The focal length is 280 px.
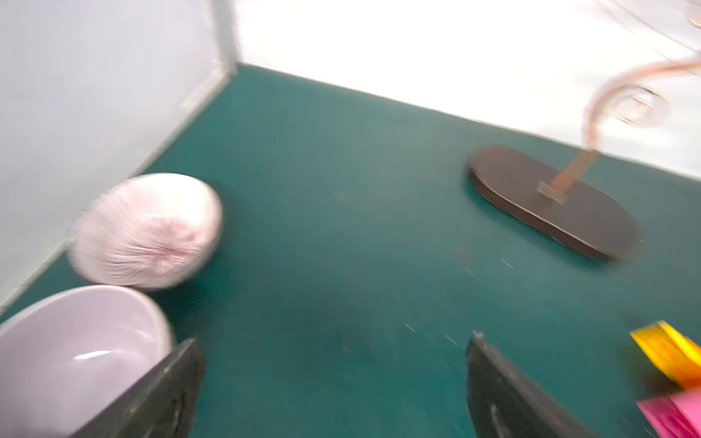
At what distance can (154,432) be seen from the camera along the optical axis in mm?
76

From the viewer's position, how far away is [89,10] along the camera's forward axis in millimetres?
269

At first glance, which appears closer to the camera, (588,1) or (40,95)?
(40,95)

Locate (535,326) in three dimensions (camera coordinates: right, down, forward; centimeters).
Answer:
(18.8, 10.2, 29.8)

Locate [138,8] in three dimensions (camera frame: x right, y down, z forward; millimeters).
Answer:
(-267, -249, 320)

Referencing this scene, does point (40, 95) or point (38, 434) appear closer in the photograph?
point (38, 434)

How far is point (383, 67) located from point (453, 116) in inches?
6.18

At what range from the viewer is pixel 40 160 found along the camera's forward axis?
26.5 cm

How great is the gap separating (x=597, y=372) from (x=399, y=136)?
1.168ft

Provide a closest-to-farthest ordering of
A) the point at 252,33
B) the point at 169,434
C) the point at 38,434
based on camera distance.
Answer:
1. the point at 169,434
2. the point at 38,434
3. the point at 252,33

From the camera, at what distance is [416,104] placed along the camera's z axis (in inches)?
20.10

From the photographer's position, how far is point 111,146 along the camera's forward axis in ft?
1.10

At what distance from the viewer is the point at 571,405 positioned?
259 millimetres

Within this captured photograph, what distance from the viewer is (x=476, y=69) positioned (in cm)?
44.3

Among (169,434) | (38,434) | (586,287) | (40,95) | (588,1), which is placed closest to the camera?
(169,434)

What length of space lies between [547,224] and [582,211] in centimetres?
6.6

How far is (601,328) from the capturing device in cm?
30.8

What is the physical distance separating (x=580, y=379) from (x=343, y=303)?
227mm

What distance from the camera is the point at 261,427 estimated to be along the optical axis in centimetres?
21.4

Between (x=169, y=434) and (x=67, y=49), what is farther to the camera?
(x=67, y=49)

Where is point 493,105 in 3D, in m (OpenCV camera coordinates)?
(0.246, -0.186, 0.481)

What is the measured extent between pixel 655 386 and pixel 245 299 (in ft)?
1.29

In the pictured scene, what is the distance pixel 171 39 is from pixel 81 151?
197mm
